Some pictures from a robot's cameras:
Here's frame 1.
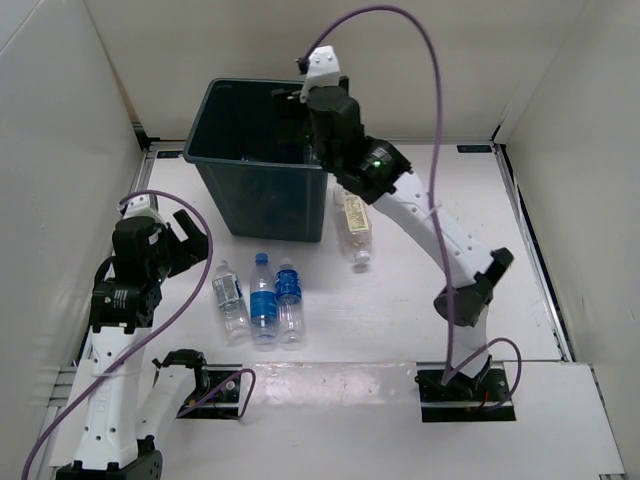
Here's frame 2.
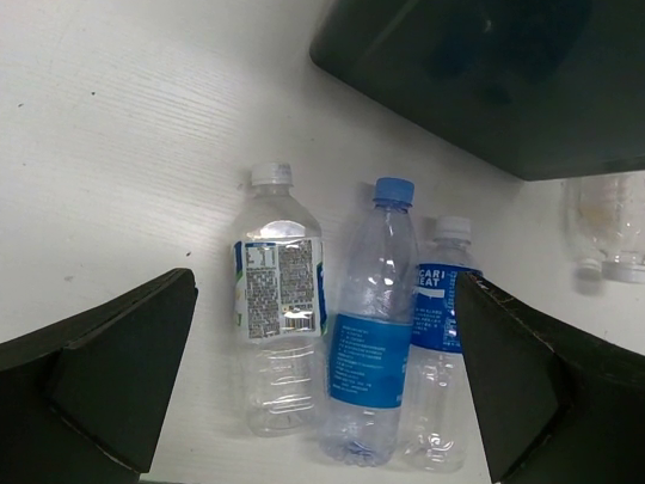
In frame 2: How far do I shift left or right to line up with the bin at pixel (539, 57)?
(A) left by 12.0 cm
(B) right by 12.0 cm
B
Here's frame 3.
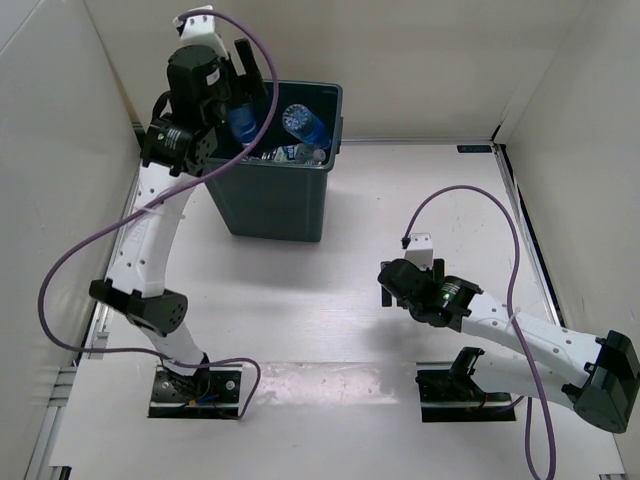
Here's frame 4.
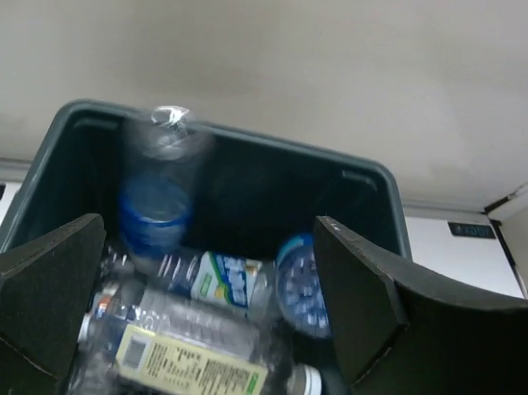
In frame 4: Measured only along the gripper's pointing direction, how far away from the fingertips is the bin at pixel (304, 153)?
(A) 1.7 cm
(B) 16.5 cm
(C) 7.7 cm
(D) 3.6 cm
B
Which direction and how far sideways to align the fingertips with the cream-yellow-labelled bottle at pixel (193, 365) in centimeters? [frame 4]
Left by 1.8 cm.
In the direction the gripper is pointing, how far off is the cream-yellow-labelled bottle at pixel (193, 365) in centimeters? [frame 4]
0.5 cm.
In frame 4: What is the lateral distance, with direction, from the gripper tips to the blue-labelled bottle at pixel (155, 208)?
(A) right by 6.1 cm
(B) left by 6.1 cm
B
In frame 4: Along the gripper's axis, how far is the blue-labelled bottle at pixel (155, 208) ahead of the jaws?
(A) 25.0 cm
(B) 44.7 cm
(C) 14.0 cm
C
